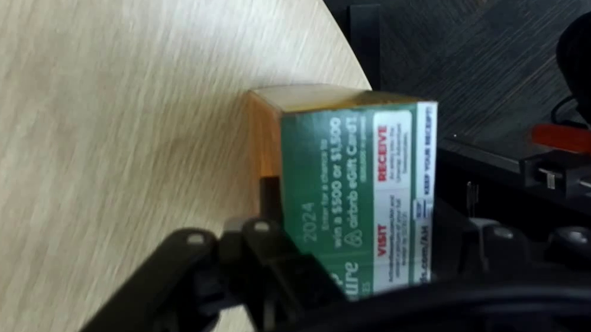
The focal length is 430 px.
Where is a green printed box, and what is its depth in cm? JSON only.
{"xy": [353, 136], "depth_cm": 13.4}
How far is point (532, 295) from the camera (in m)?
0.092
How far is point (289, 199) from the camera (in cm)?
13.7
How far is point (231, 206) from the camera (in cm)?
25.7
